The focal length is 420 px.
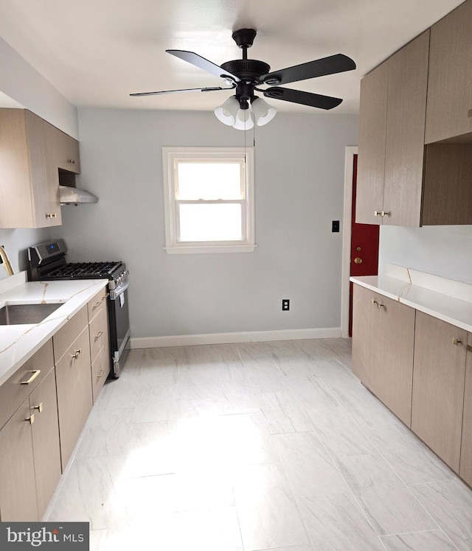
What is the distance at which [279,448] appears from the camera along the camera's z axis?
2551mm

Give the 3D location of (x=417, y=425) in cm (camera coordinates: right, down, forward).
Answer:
(108, 89, 249)

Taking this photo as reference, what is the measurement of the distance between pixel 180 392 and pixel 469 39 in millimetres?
2903

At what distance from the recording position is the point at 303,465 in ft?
7.81

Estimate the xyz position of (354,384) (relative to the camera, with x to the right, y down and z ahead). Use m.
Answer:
(0.97, 0.89, 3.43)

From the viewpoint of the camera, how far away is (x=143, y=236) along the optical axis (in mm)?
4223

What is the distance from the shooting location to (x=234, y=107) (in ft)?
7.63

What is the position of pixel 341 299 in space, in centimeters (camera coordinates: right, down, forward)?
(117, 26, 462)

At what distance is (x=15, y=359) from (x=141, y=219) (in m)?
2.72

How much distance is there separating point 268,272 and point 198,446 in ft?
7.43

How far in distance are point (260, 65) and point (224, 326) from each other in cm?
285

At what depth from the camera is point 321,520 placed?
1.95m

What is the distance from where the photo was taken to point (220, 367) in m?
3.83

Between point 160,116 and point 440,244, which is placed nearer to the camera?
point 440,244

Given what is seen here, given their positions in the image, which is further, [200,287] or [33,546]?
[200,287]

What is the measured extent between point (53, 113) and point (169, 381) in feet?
7.61

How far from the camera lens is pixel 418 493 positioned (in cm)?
212

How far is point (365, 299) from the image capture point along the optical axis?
122 inches

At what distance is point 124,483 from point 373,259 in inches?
135

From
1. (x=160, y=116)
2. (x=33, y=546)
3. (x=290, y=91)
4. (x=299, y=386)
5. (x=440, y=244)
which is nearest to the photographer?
(x=33, y=546)

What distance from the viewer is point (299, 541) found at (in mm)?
1829

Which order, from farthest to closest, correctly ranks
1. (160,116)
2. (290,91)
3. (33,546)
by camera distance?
(160,116) → (290,91) → (33,546)

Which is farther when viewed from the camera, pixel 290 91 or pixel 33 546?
pixel 290 91
